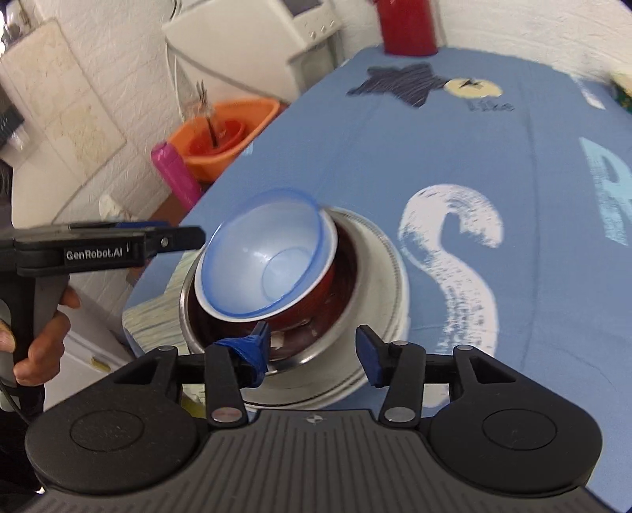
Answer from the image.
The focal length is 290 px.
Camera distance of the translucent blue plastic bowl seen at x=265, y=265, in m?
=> 0.201
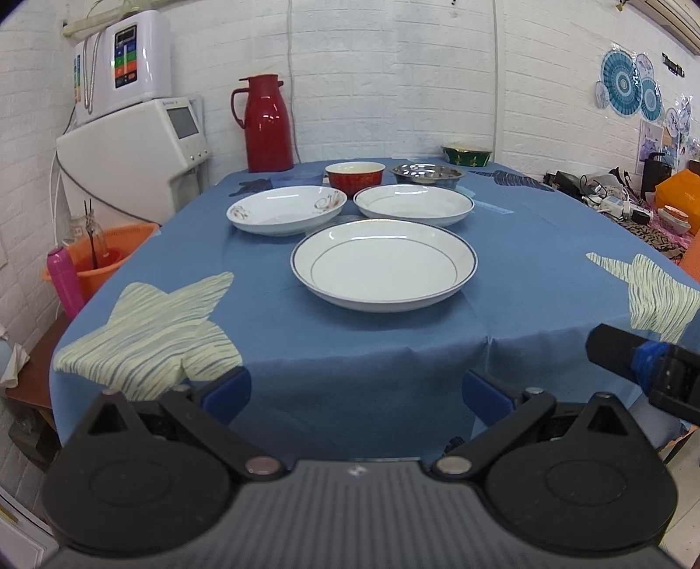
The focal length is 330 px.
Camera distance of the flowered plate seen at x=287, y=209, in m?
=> 0.514
